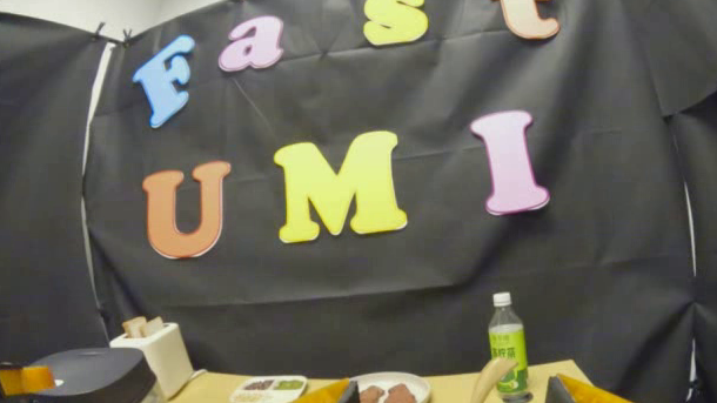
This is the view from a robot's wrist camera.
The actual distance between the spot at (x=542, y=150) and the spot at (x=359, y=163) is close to 20 inches.
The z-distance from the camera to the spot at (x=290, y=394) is 28 inches.
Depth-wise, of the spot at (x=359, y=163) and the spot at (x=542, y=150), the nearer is the spot at (x=542, y=150).
